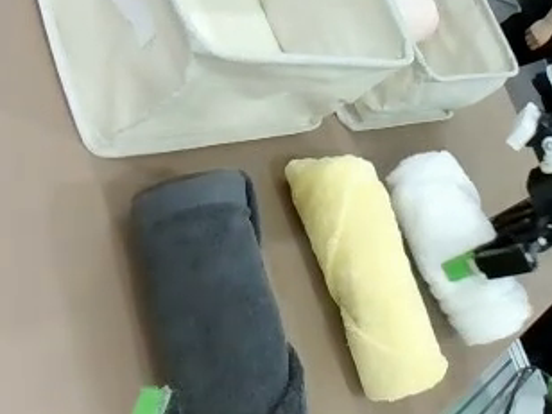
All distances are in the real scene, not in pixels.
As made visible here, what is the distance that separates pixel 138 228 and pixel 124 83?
9.8 centimetres

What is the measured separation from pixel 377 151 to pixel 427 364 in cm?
28.1

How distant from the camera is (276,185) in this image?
58.3 cm

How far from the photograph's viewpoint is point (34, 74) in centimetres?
44.4

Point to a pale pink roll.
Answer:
(411,13)

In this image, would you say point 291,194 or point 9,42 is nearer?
point 9,42

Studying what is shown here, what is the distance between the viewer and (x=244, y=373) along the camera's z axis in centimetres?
38.8

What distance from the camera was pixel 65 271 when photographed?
40.6 cm

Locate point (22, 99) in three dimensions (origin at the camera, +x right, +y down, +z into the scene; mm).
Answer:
(-179, -75, 429)

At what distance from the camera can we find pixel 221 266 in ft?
1.335

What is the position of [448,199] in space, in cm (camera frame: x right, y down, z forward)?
(17.7, -0.8, 65.2)

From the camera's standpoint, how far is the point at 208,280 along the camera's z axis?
401mm

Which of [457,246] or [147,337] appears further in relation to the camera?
[457,246]

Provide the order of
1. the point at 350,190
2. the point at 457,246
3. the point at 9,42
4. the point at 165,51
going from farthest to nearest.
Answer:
the point at 457,246
the point at 350,190
the point at 9,42
the point at 165,51

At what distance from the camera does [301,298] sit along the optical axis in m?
0.550

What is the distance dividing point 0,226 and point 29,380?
96 millimetres

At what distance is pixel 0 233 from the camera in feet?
1.256

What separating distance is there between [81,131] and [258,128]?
171 millimetres
